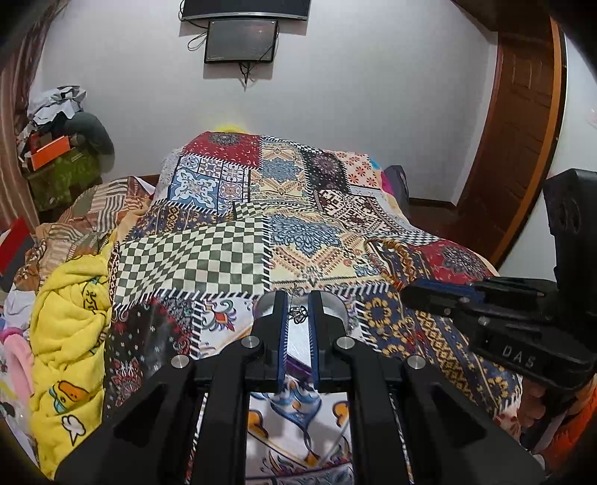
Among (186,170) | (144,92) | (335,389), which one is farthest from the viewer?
(144,92)

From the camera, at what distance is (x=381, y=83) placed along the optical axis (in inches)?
47.41

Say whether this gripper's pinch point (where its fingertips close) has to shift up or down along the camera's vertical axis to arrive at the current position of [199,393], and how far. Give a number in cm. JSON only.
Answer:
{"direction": "down", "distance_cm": 1.8}

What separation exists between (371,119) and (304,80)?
53.5 cm

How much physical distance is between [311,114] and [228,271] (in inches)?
52.47

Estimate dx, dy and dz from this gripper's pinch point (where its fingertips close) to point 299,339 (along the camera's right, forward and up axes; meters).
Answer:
(0.000, 0.075, -0.061)

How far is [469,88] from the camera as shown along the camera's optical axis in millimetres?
1221

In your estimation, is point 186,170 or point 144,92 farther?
point 144,92

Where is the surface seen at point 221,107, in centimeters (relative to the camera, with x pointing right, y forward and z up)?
(-47.4, 116.6, 80.9)

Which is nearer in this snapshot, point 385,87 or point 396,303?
point 396,303

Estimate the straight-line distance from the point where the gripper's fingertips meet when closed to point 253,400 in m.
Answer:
0.12

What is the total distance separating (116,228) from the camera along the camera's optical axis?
438mm

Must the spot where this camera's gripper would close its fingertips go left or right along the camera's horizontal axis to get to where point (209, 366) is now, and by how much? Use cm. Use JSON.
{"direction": "left", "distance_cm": 3.1}

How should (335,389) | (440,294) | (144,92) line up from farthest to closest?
(144,92), (440,294), (335,389)

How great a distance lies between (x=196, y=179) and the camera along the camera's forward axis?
533 millimetres

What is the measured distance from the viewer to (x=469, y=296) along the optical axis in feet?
0.40

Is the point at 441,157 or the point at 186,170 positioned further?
the point at 441,157

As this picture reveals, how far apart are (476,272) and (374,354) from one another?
37.2cm

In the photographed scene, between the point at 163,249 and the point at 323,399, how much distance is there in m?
0.30

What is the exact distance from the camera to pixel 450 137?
1522 mm

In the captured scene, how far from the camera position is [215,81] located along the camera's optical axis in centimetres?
105.0

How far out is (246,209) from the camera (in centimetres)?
49.4

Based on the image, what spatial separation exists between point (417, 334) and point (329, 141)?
1.42 meters

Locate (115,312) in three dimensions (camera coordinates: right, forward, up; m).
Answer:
(-0.249, 0.224, -0.097)

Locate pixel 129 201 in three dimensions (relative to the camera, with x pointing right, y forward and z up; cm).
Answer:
(-67.7, 71.6, 15.4)

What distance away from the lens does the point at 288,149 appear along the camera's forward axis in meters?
0.73

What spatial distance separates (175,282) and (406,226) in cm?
56.5
